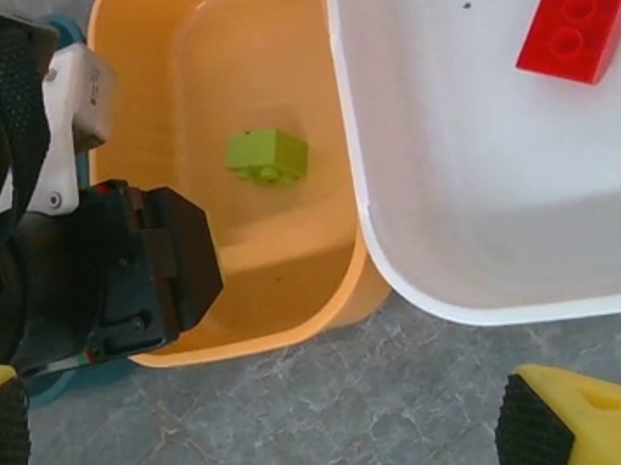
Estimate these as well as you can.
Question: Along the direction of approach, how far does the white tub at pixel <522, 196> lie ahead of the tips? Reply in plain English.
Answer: For the fingertips to be even with the white tub at pixel <522, 196>, the arm must advance 189 millimeters.

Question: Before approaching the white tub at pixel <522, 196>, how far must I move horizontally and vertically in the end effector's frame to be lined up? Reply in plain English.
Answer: To center the white tub at pixel <522, 196> on the tool axis, the gripper moves 115 millimeters to the right and 81 millimeters down.

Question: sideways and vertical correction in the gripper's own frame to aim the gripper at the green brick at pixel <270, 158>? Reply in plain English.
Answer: The in-plane displacement from the gripper axis to the green brick at pixel <270, 158> amounts to 5 millimeters to the right and 88 millimeters down.

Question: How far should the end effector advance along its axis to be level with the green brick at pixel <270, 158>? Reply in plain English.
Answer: Counting only the direction the gripper points, the green brick at pixel <270, 158> is ahead of the jaw tips by 240 millimeters.

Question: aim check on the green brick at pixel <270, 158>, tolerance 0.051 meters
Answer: Nope

